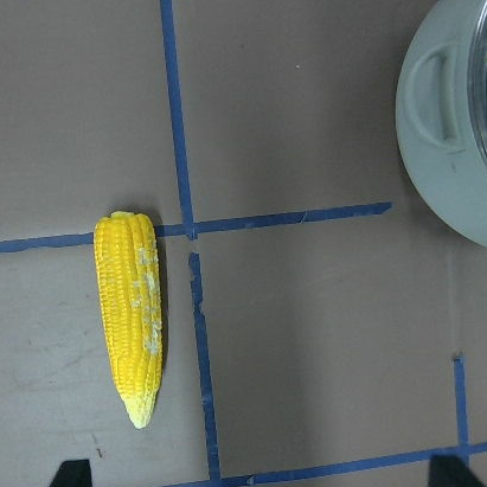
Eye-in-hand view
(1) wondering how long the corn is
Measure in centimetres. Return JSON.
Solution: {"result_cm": 18.8}
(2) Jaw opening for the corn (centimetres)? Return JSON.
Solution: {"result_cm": 4.8}
